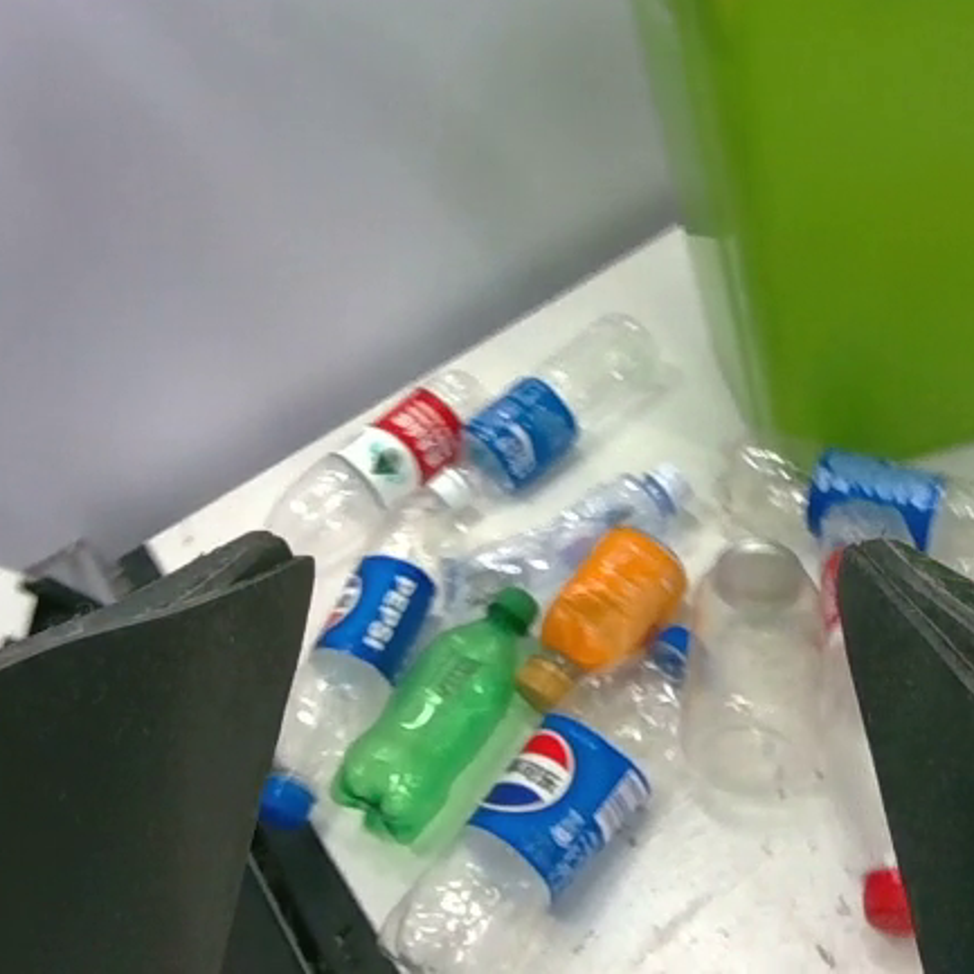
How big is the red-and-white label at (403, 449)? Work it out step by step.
Real span ≈ 8.5 cm
Edges: (366, 478), (453, 410)
Apparent span = √((453 - 366)² + (478 - 410)²) = 110 px
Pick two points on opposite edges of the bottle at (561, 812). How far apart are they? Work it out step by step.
Real span ≈ 5.9 cm
Edges: (509, 771), (604, 846)
Apparent span = √((604 - 509)² + (846 - 771)²) = 121 px
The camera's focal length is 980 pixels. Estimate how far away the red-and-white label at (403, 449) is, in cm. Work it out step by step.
Depth = focal length × real span / apparent span = 980 × 8.5 / 110 = 75.7 cm
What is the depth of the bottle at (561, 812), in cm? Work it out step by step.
Depth = focal length × real span / apparent span = 980 × 5.9 / 121 = 47.8 cm
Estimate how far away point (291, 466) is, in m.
0.84
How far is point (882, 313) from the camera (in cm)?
59.8
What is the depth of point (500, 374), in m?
0.88
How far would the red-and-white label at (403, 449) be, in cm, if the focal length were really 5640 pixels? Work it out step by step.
Depth = focal length × real span / apparent span = 5640 × 8.5 / 110 = 435.8 cm
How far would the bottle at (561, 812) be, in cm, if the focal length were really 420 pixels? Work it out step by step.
Depth = focal length × real span / apparent span = 420 × 5.9 / 121 = 20.5 cm
